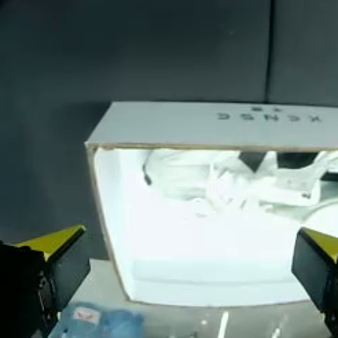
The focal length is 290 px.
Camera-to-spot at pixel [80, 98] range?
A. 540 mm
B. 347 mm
B. 347 mm
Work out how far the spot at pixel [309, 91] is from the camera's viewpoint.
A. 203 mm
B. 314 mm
B. 314 mm
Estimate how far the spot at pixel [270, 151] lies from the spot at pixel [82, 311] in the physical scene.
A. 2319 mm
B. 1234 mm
A. 2319 mm
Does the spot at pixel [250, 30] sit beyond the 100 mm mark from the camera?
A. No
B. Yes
B. Yes
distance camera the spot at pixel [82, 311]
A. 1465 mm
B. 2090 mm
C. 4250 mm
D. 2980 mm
B. 2090 mm
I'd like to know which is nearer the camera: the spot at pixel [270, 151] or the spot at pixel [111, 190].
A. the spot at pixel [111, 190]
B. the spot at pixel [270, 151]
B. the spot at pixel [270, 151]
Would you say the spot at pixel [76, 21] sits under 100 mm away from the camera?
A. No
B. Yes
A. No
